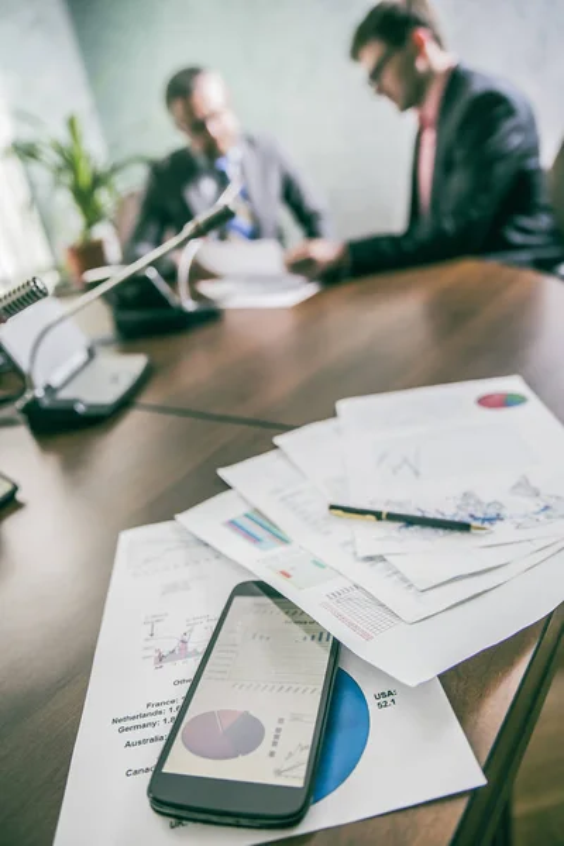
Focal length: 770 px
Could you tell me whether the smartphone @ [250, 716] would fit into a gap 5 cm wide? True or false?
False.
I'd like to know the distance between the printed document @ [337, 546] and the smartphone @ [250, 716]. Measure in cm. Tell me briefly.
Straight line: 15.5 cm.
